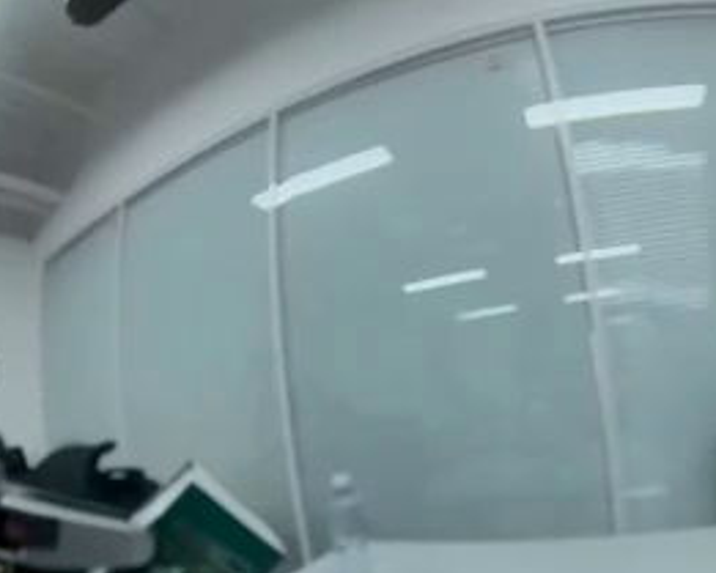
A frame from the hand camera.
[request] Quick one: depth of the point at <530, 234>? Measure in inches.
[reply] Depth: 46.7 in.
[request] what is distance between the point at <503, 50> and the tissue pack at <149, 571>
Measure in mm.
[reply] Around 1692 mm, point to point.
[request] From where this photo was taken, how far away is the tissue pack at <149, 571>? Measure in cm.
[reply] It's about 21.0 cm away.
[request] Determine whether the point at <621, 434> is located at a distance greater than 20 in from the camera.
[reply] yes
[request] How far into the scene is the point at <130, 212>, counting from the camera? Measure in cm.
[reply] Around 237.2 cm.
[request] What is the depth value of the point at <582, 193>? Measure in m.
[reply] About 1.136 m.
